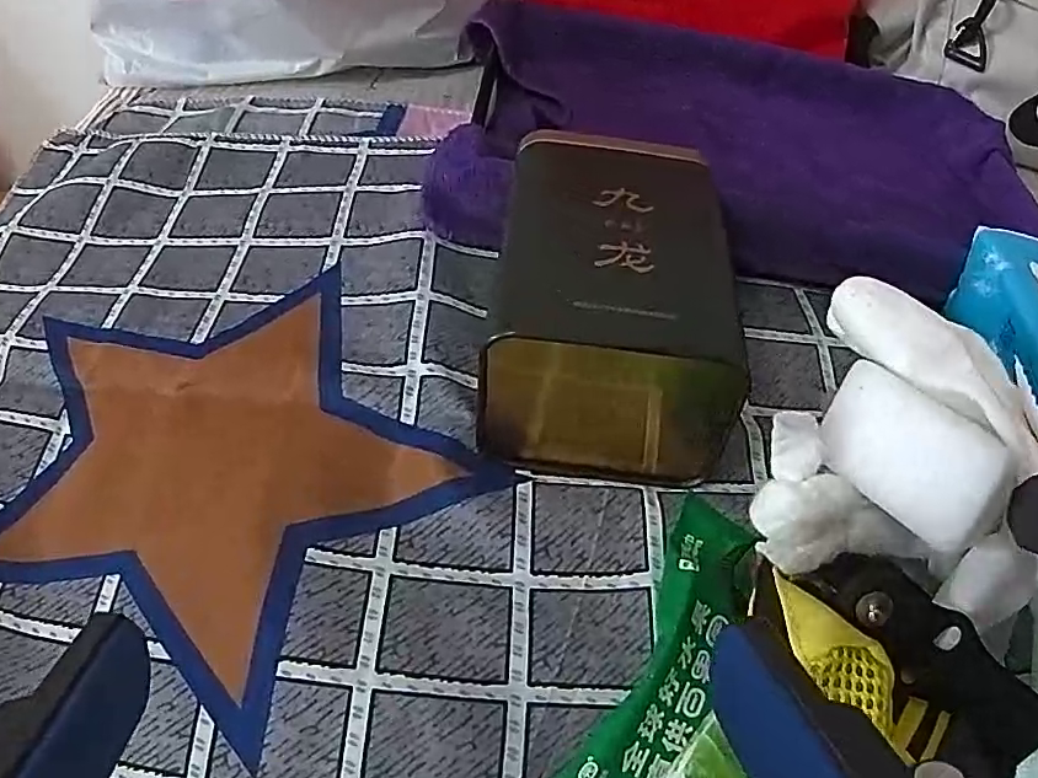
How wide is the dark tin box at pixel (615, 364) where the fingers would close on it, in cm? Leave out the unit.
Answer: 7
Can you tell me which is farther away, the white foam block at pixel (916, 457) or the dark tin box at pixel (615, 364)?
Answer: dark tin box
